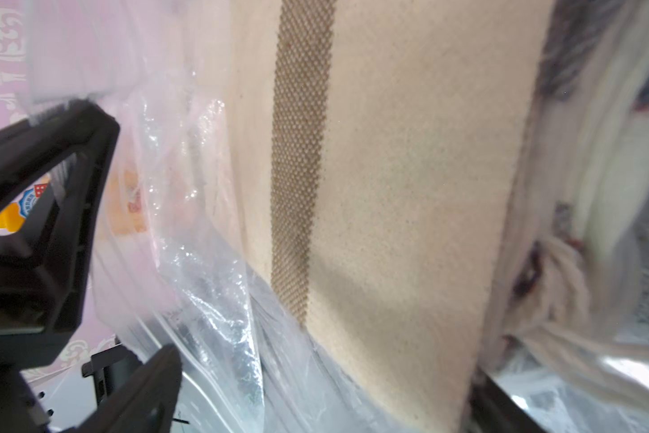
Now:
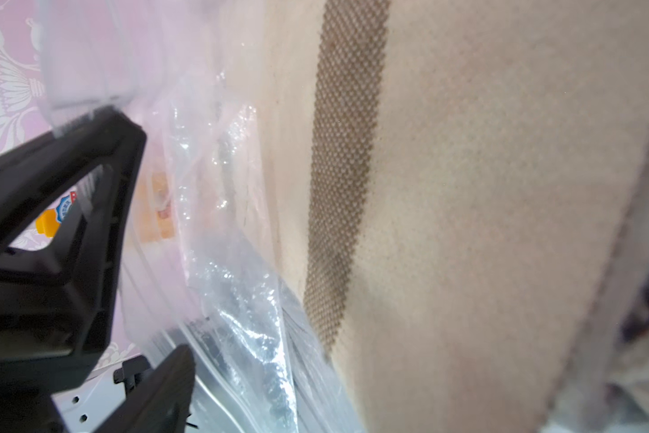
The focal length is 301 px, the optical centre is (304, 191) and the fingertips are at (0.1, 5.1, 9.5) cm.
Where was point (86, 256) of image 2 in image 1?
[57, 240]
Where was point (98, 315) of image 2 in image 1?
[70, 295]
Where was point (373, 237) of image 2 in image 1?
[326, 218]
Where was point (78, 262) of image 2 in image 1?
[50, 246]
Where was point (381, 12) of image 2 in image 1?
[327, 17]
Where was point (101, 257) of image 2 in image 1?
[73, 241]
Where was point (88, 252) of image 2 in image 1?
[60, 236]
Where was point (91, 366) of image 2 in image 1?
[61, 345]
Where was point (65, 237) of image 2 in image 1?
[35, 224]
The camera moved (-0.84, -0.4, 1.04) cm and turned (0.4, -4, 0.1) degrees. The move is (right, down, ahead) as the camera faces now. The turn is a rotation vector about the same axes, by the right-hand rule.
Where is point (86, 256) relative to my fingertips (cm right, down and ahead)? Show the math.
In image 1: (57, 240)
Lens distortion: small, but non-square pixels can throw off triangulation
Estimated depth ≈ 11.7 cm
Right of the camera = (x - centre x) × depth / focal length = (86 - 304) × 11.7 / 301 = -8.5 cm
Down from the camera = (y - centre y) × depth / focal length = (256 - 191) × 11.7 / 301 = 2.5 cm
From the fingertips = (right, down, depth) - fingertips = (-8.5, 2.5, 11.7) - (0.1, 5.1, 9.5) = (-8.6, -2.6, 2.2) cm
Between the fingers? no
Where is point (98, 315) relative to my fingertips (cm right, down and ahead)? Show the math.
In image 1: (70, 295)
Lens distortion: small, but non-square pixels can throw off triangulation
Estimated depth ≈ 12.1 cm
Right of the camera ≈ -8.3 cm
Down from the camera ≈ 4.6 cm
From the fingertips = (right, down, depth) - fingertips = (-8.3, 4.6, 12.1) - (0.1, 5.1, 9.5) = (-8.4, -0.5, 2.6) cm
Between the fingers? no
